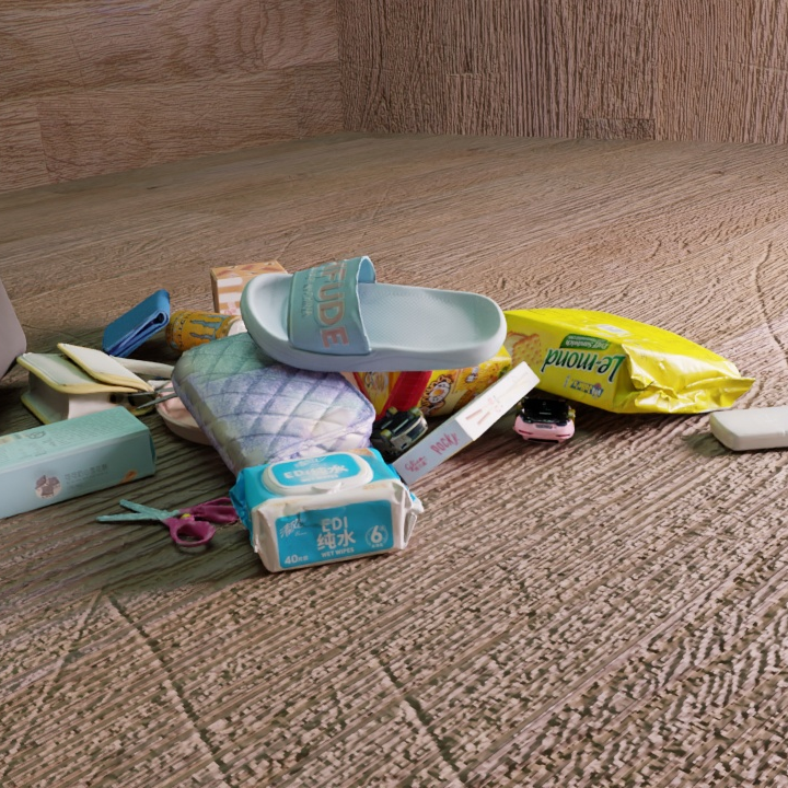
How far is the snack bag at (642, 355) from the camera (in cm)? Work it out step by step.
Endpoints: (505, 317), (751, 387)
Real span: about 26.0 cm
Span in pixels = sqrt((751 - 505)^2 + (387 - 317)^2) = 256 px
Focal length: about 1000 px
Distance from the camera = focal length * real span / span in pixels = 1000 * 26.0 / 256 = 101.6 cm
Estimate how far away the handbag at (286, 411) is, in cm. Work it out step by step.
Endpoints: (182, 402), (371, 403)
Real span: about 17.5 cm
Span in pixels = sqrt((371 - 182)^2 + (403 - 402)^2) = 189 px
Distance from the camera = focal length * real span / span in pixels = 1000 * 17.5 / 189 = 92.6 cm
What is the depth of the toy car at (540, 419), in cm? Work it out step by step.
Endpoints: (513, 427), (574, 427)
Real span: about 5.8 cm
Span in pixels = 574 - 513 = 61 px
Distance from the camera = focal length * real span / span in pixels = 1000 * 5.8 / 61 = 95.1 cm
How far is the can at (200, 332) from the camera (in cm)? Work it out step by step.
Endpoints: (166, 340), (239, 316)
Real span: about 9.5 cm
Span in pixels = sqrt((239 - 166)^2 + (340 - 316)^2) = 77 px
Distance from the camera = focal length * real span / span in pixels = 1000 * 9.5 / 77 = 123.4 cm
